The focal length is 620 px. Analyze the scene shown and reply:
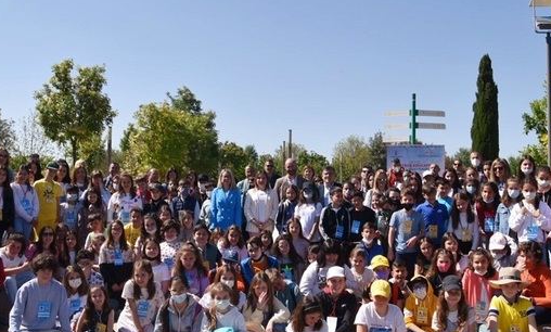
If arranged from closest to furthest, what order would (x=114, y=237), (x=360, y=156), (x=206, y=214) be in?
1. (x=114, y=237)
2. (x=206, y=214)
3. (x=360, y=156)

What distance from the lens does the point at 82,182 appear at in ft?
32.9

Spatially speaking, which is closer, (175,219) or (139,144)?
(175,219)

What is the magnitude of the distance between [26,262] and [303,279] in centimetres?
361

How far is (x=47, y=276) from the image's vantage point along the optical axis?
6.49 meters

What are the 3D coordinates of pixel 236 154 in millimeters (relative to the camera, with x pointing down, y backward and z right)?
(-1038, -56697, -3543)

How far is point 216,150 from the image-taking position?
51.8 m

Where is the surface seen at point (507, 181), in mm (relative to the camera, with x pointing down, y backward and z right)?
(212, -8320, 3095)

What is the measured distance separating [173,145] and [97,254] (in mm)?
33324

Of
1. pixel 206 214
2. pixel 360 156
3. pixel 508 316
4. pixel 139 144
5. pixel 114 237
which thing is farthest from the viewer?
pixel 360 156

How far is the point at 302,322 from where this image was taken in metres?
6.25

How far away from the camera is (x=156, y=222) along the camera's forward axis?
28.3 feet

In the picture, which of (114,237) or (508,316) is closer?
(508,316)

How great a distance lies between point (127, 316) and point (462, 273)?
13.0 feet

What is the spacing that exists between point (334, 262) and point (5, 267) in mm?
4181

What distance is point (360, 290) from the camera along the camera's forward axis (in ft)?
24.5

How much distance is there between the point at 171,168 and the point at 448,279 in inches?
239

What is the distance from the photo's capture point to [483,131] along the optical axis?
1128 inches

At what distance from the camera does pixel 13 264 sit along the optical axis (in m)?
7.85

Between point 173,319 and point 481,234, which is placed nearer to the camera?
point 173,319

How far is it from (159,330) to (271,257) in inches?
79.2

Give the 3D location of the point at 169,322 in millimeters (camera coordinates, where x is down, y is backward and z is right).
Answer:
(1689, -6593, -1139)

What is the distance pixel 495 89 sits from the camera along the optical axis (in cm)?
2910
